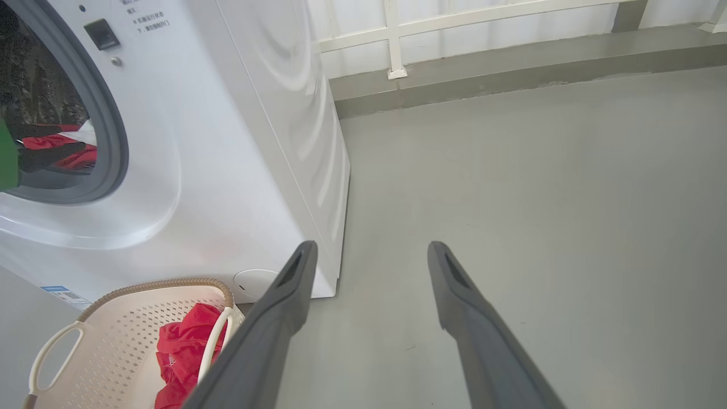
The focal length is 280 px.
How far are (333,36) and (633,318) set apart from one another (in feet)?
3.248

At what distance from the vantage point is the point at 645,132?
61.9 cm

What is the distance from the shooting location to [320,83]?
1.736 ft

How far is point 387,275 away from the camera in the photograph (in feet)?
1.662

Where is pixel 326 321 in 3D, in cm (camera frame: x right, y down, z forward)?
(-5.8, 20.1, 47.0)

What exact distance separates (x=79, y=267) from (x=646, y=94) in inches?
52.73

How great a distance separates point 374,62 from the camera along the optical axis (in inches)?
39.55

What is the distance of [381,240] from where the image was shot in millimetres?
569

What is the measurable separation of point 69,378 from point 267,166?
0.456 metres

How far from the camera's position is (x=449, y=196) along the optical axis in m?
0.615

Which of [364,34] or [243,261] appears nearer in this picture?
[243,261]

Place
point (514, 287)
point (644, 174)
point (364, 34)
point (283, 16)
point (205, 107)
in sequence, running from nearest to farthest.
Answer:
point (205, 107) < point (283, 16) < point (514, 287) < point (644, 174) < point (364, 34)

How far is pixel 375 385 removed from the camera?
0.385 m

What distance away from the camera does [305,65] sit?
1.483 ft

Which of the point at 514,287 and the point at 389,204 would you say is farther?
the point at 389,204

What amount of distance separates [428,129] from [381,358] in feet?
2.090

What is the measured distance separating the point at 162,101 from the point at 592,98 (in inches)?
39.40

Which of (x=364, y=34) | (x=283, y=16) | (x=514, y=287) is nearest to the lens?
(x=283, y=16)

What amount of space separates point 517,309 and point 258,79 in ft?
1.534

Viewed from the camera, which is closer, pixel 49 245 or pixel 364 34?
pixel 49 245

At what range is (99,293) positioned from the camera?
0.503 metres

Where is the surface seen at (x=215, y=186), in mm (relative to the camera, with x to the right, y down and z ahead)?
(-163, -18, 310)

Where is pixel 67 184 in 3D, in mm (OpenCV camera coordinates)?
(-393, -25, 358)
